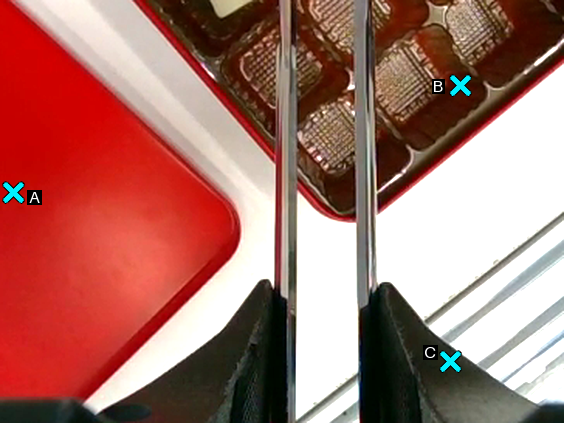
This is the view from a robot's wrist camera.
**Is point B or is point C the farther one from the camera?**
point B

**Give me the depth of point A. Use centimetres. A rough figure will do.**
roughly 31 centimetres

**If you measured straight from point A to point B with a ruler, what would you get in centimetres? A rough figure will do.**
roughly 22 centimetres

